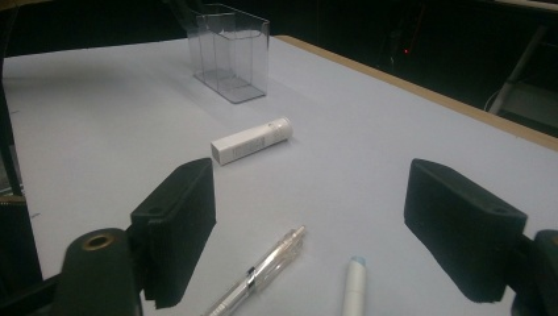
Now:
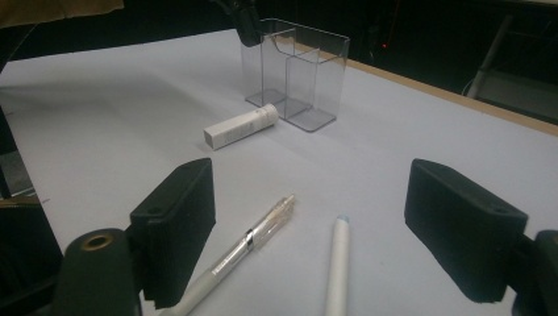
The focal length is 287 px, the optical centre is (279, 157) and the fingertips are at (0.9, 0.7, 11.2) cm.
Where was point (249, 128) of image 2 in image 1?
[260, 142]
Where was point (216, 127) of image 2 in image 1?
[224, 140]
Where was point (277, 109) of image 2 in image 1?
[290, 123]
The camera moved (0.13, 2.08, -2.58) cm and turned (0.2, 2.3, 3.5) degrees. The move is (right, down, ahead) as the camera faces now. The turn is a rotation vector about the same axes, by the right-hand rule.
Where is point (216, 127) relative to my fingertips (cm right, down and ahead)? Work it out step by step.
Same point in image 1: (224, 140)
Lens distortion: small
Corrected for the turn = (224, 140) rotated by (-0.2, -2.3, -3.5) degrees = (211, 145)
Parallax in y = 145 - 127 = 18 px
Pixels from centre = 145 - 157 = -12 px
Depth = (focal length · move down - pixels from centre · move ahead) / parallax = (287 · 2.08 - (-12) · (-2.58)) / 18 = (596.96 - 30.96) / 18 = 566 / 18 = 31.4 cm
Right of the camera = (x - centre x) · depth / focal length = (216 - 279) · 31.4 / 287 = -6.9 cm
Down from the camera = (y - centre y) · depth / focal length = (127 - 157) · 31.4 / 287 = -3.3 cm
Offset = (right, down, depth) - fingertips = (-6.9, -3.3, 31.4) - (0.9, 0.7, 11.2) = (-7.8, -4.0, 20.2) cm
Would closing now pinch that exact spot? no
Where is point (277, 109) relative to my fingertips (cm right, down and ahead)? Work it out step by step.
Same point in image 1: (290, 123)
Lens distortion: small
Corrected for the turn = (290, 123) rotated by (-0.2, -2.3, -3.5) degrees = (276, 124)
Parallax in y = 124 - 109 = 15 px
Pixels from centre = 124 - 157 = -33 px
Depth = (focal length · move down - pixels from centre · move ahead) / parallax = (287 · 2.08 - (-33) · (-2.58)) / 15 = (596.96 - 85.14) / 15 = 511.82 / 15 = 34.1 cm
Right of the camera = (x - centre x) · depth / focal length = (277 - 279) · 34.1 / 287 = -0.2 cm
Down from the camera = (y - centre y) · depth / focal length = (109 - 157) · 34.1 / 287 = -5.7 cm
Offset = (right, down, depth) - fingertips = (-0.2, -5.7, 34.1) - (0.9, 0.7, 11.2) = (-1.1, -6.4, 22.9) cm
Would closing now pinch that exact spot? no
